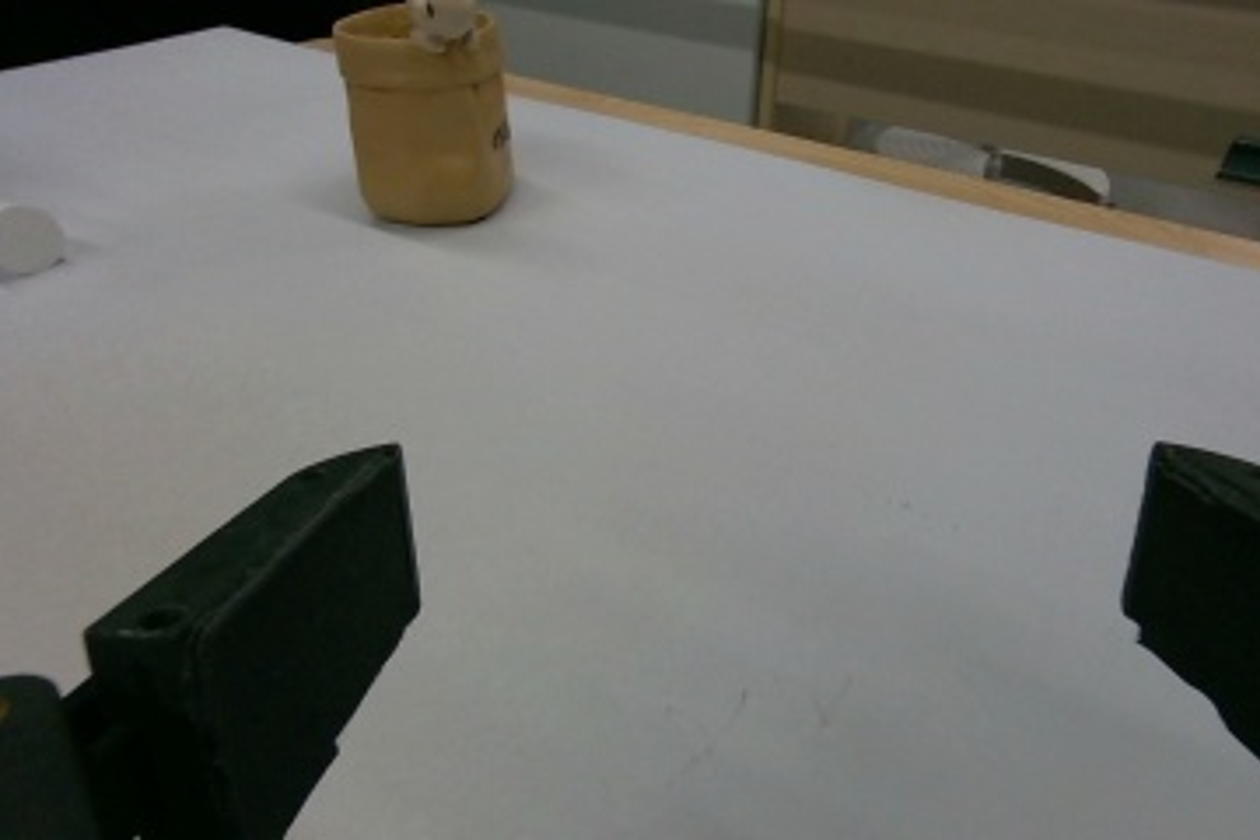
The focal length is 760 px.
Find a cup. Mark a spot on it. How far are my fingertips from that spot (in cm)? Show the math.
Where the fingertips would meet: at (762, 463), depth ≈ 11.2 cm
Cup: at (425, 113), depth ≈ 31.5 cm
Forward = object depth - fingertip depth = 31.5 - 11.2 = 20.3 cm
Right of the fingertips ≈ -12.4 cm
Down from the fingertips ≈ -13.4 cm
Total distance = √(forward² + right² + down²) = √(20.3² + (-12.4)² + (-13.4)²) = 27.3 cm
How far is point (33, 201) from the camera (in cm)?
34.8
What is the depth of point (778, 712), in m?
0.170
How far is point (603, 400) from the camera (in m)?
0.253
